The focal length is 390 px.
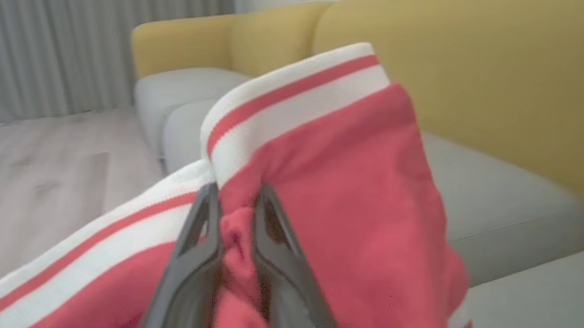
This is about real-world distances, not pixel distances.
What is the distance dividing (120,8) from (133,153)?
1.729m

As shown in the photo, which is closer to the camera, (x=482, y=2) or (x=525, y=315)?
(x=525, y=315)

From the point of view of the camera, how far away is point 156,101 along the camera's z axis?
1664mm

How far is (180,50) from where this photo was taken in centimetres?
252.9

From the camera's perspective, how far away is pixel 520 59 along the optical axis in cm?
77.6

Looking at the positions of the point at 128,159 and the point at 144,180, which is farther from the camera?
the point at 128,159

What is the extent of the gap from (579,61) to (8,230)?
1.614 metres

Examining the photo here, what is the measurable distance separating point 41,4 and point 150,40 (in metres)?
1.169

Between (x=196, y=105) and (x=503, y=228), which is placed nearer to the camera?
(x=503, y=228)

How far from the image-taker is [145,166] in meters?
1.798

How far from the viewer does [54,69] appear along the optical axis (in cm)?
295.8

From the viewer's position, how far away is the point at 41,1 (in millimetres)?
2792

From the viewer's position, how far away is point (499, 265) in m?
0.552

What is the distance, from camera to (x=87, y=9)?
9.658 feet

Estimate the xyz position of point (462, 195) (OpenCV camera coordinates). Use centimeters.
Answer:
(24.9, 4.6, 61.4)

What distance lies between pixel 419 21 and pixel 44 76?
10.018 ft

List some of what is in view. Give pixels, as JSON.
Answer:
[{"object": "garment", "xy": [353, 195]}]

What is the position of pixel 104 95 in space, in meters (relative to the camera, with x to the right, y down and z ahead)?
(-1.603, -0.592, 3.157)
